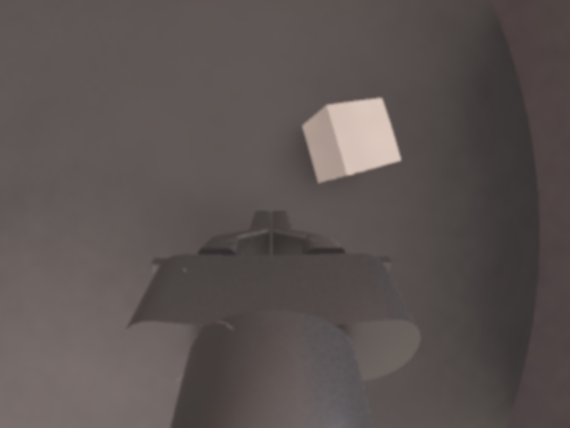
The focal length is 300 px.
Still short of the cube after the jaws advance 10 centimetres straight ahead? Return a boolean. false
In image space from the wrist cam, does the gripper go up or down toward the cube? Reply in plain English. To be aimed dead at the cube, I should move in my camera view up.
How far left or right of the fingertips is the point at [181, 168]? Reply in plain English. Centering the tool tip on the point at [181, 168] calls for a sideways translation of 7.1 centimetres left.
